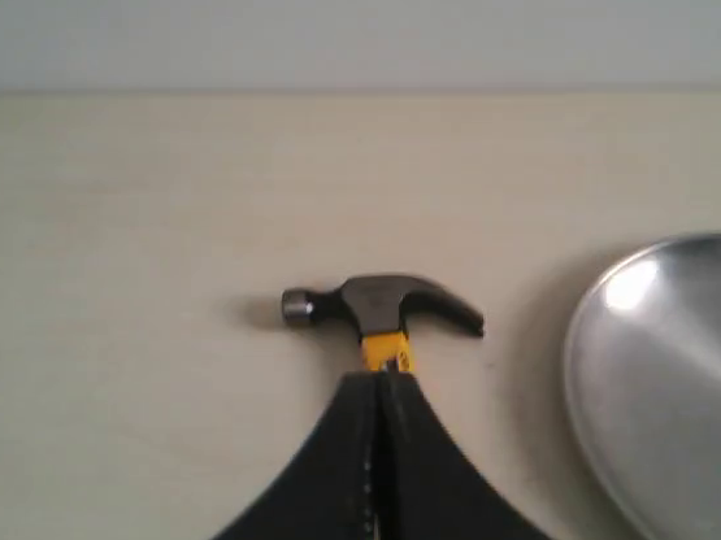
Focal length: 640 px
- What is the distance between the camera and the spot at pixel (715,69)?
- 44.7 cm
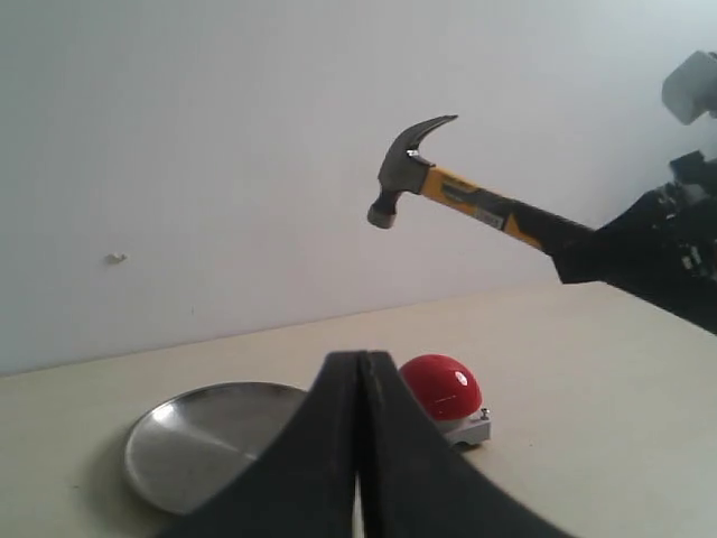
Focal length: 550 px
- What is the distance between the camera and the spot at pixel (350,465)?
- 8.1 cm
